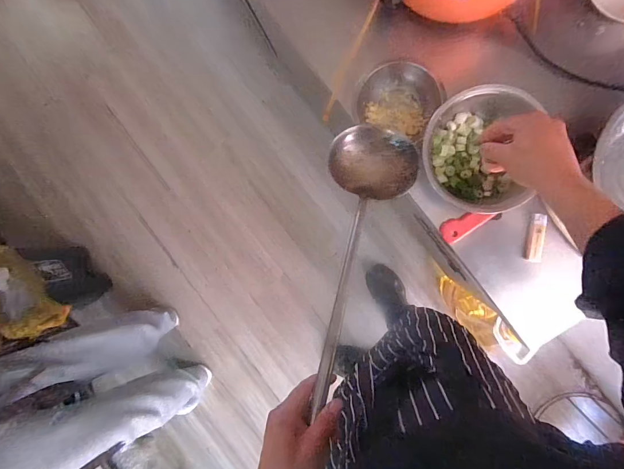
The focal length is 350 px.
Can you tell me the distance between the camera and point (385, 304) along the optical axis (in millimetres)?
1363

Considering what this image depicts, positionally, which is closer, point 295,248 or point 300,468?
point 300,468

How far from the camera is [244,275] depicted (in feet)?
4.995

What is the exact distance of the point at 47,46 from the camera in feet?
5.326

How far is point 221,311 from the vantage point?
1.548m

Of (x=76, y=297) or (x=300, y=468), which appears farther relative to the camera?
(x=76, y=297)

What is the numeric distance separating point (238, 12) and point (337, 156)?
106.3cm

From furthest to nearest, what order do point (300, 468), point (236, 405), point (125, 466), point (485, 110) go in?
1. point (236, 405)
2. point (125, 466)
3. point (485, 110)
4. point (300, 468)

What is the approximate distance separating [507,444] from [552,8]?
638 millimetres

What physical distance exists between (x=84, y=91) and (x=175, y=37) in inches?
18.52

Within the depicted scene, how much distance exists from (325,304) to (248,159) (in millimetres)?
693

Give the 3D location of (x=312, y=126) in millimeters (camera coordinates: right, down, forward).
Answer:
(0, -441, 1453)

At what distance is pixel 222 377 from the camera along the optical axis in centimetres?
159.0

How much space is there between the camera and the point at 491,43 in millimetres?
622

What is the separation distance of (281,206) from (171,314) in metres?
0.653

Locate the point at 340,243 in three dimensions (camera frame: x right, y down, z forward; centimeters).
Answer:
(11.8, 3.6, 145.5)

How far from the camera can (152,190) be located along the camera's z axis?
1.558 m

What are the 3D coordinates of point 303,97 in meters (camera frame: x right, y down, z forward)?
(-0.034, -0.541, 1.402)

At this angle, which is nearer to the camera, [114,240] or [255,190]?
[255,190]

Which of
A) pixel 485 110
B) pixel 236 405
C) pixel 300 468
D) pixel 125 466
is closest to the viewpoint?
pixel 300 468

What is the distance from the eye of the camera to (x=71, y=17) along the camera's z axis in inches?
64.29

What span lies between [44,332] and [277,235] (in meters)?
0.954

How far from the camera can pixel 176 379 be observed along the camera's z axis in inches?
53.61
